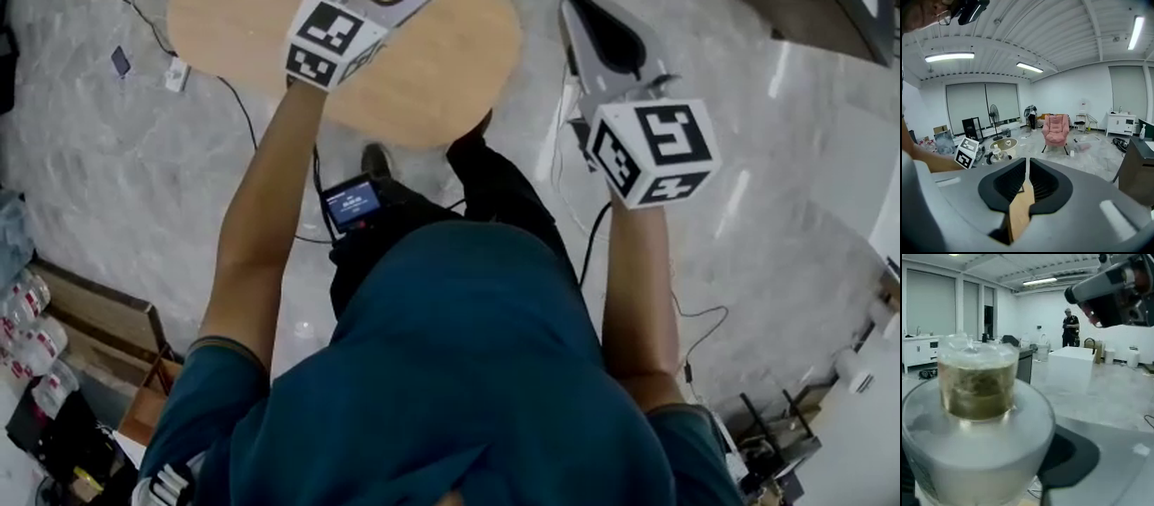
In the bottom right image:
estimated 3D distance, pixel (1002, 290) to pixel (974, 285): 4 feet
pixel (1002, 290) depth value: 16 feet
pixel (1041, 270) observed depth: 12 feet
